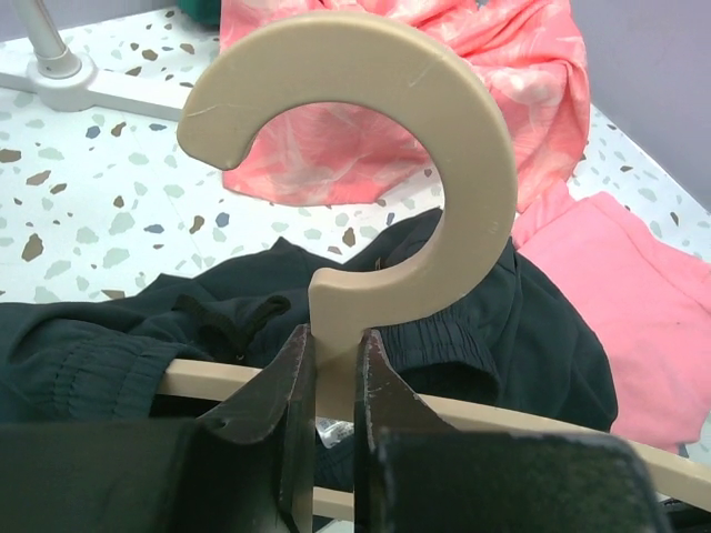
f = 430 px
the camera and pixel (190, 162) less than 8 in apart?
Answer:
no
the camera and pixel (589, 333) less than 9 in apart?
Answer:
no
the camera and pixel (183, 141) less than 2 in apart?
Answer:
no
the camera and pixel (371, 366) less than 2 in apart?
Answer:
no
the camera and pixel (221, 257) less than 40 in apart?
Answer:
yes
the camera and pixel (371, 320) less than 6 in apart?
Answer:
yes
